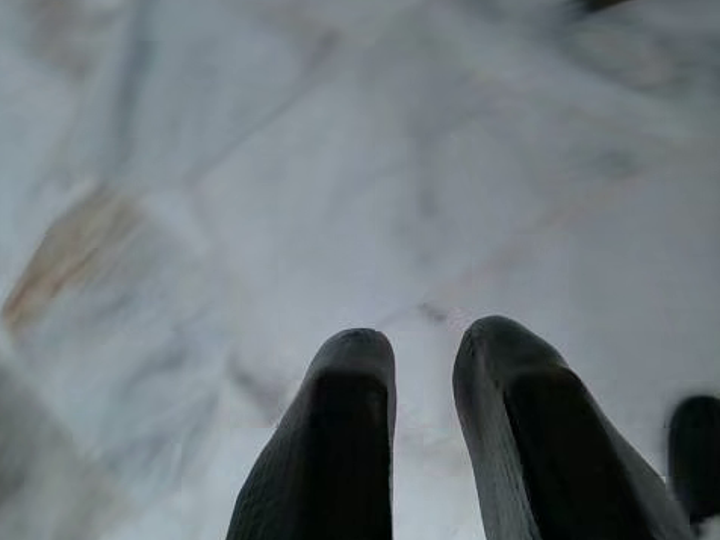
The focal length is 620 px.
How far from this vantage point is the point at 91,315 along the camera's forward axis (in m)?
0.909

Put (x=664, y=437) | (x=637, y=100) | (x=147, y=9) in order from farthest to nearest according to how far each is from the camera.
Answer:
1. (x=147, y=9)
2. (x=637, y=100)
3. (x=664, y=437)

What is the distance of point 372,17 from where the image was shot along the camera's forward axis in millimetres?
858

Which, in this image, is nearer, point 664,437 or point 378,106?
point 664,437

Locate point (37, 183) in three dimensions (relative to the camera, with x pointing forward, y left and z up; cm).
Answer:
(97.9, 50.6, 13.4)

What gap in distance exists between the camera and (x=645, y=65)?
2.681 feet

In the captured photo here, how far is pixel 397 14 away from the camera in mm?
853

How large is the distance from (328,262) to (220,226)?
0.559ft

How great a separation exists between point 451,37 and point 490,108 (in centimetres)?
11.4

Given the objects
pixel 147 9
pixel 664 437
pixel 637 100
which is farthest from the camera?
pixel 147 9

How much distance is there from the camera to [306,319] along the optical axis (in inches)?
31.63

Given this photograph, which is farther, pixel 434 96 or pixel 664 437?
pixel 434 96

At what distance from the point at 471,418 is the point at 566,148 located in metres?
0.775

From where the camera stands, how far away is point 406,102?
83.1 centimetres

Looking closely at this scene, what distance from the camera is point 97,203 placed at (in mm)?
933

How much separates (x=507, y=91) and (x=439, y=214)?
0.192m

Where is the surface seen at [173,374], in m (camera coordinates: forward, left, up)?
(0.850, 0.260, -0.146)

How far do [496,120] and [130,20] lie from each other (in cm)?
58.0

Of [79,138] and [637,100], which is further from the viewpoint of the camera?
[79,138]

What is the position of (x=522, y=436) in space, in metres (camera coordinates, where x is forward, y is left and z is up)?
(0.064, -0.017, -0.018)

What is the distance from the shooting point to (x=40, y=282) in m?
0.950

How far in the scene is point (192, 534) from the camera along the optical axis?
0.803m

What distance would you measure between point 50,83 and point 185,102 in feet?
0.851
